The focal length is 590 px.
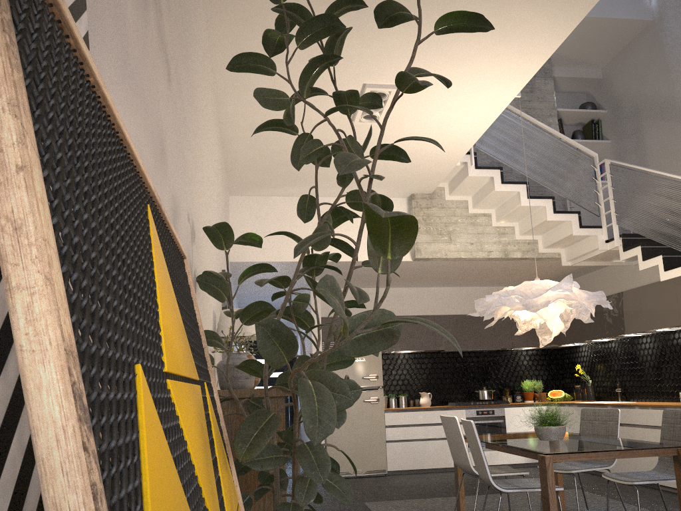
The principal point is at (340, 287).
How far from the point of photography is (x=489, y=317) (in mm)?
5186

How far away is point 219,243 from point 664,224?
464 cm

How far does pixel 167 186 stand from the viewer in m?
1.99

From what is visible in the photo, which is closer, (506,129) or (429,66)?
(429,66)

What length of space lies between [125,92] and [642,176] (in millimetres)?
5857

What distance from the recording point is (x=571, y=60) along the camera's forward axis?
8.03 meters

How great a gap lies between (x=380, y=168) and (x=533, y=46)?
2.44 m

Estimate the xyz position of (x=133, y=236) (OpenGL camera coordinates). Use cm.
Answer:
(-30, 8, -87)

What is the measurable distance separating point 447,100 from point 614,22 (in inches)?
146

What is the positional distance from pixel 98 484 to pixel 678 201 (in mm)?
6123

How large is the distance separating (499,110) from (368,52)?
1553mm

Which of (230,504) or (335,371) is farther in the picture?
(335,371)

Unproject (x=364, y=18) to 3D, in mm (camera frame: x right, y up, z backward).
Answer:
(159, 1767, -3862)

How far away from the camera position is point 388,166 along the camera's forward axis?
6406 mm

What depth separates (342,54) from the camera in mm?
4259

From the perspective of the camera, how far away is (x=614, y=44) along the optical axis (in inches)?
302

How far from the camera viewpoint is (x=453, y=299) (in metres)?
9.32

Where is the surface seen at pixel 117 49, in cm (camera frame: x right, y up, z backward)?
(-48, 51, -127)

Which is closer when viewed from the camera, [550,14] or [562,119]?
[550,14]

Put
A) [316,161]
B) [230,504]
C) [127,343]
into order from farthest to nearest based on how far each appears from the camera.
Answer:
[316,161] → [230,504] → [127,343]

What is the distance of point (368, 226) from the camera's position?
4.65 feet

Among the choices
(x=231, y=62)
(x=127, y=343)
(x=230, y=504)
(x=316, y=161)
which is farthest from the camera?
(x=316, y=161)

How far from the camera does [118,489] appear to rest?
46 cm
